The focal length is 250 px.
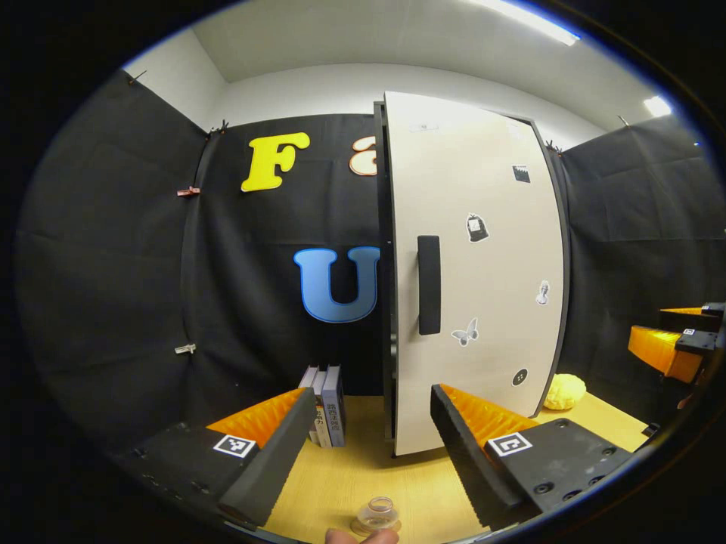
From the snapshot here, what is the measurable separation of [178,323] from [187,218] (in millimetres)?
489

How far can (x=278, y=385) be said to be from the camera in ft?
2.842

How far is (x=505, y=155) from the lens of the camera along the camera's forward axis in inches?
13.15

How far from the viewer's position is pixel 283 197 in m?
0.870

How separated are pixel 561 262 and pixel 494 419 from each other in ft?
1.411

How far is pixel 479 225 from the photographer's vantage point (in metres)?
0.330

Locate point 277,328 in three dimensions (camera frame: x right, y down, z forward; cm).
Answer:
(-32.4, 24.2, 85.7)

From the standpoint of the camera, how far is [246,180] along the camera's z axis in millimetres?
861

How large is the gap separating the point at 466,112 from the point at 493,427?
50.2 centimetres

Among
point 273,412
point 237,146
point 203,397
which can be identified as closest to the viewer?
point 273,412

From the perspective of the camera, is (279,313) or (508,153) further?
(279,313)

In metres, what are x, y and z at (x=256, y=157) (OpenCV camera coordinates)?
(-0.462, -0.560, 0.863)

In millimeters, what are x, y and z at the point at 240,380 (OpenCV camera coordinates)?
(-533, 529, 853)

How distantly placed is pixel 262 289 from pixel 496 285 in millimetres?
793

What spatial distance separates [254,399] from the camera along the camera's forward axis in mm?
864

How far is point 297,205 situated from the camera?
874 mm

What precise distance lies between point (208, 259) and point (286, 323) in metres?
0.441

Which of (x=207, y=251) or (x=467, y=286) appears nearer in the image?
(x=467, y=286)

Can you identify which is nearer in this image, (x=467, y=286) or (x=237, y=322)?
(x=467, y=286)

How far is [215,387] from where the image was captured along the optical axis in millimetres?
811

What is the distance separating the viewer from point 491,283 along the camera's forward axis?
335 millimetres

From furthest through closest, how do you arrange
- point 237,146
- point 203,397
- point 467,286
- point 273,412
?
point 237,146 > point 203,397 > point 467,286 > point 273,412

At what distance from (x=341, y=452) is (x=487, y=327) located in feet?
1.836
